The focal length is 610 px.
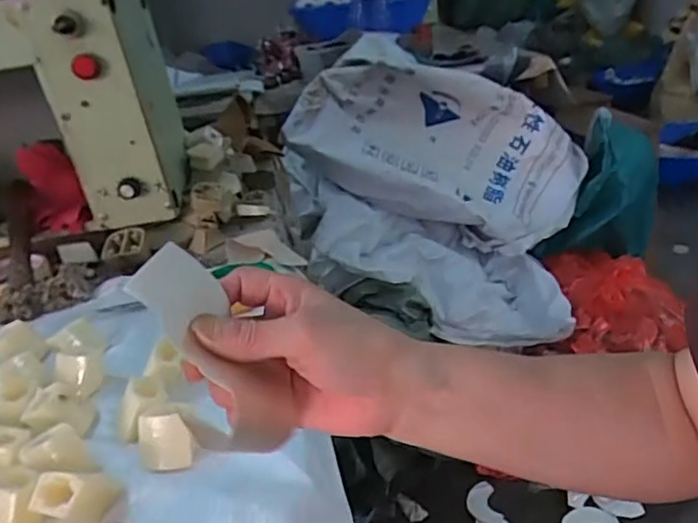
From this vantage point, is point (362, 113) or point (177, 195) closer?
point (177, 195)

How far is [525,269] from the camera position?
50.70 inches

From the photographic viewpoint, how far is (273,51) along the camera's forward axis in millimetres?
1766

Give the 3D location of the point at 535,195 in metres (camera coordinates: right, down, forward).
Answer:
(0.456, -0.162, 1.459)

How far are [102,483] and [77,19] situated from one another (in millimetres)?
506

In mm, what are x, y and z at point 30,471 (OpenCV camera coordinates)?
(-217, 144, 431)

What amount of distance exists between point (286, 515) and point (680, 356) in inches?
10.29

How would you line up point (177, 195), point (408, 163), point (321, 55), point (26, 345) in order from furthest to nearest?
point (321, 55)
point (408, 163)
point (177, 195)
point (26, 345)

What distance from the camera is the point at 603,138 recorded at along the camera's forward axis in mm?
1536

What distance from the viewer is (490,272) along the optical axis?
137.6 centimetres

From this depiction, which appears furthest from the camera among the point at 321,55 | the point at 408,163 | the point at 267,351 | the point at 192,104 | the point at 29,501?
the point at 321,55

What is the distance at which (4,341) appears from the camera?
603mm

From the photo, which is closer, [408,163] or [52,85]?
[52,85]

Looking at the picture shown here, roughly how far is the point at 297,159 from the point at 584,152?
29.94 inches

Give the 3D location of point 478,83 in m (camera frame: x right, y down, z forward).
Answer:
(0.316, -0.434, 1.458)

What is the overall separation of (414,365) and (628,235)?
4.581 feet

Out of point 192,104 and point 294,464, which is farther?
point 192,104

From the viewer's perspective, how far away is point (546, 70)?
6.212 feet

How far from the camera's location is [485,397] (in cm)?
31.9

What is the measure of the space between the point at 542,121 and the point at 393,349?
1.349 meters

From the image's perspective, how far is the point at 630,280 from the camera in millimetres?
1301

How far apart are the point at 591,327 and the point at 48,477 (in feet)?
3.527

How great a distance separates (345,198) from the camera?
1.333 meters
